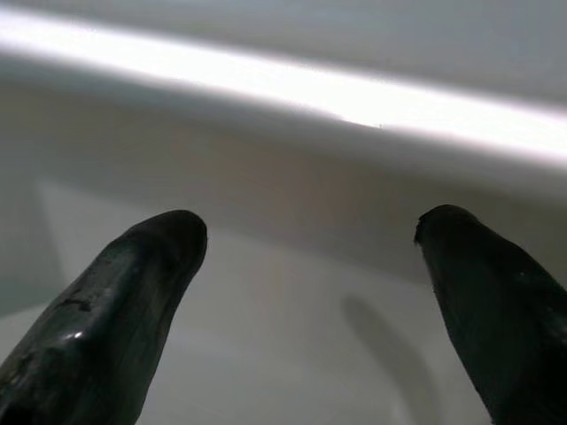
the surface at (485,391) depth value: 68 mm.
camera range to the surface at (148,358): 68 mm.
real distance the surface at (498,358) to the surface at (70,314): 74 mm.
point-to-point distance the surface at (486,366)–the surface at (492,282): 16 mm.
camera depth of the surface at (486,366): 67 mm.
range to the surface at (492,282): 68 mm.
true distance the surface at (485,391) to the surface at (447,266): 26 mm.
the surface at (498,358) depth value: 64 mm.
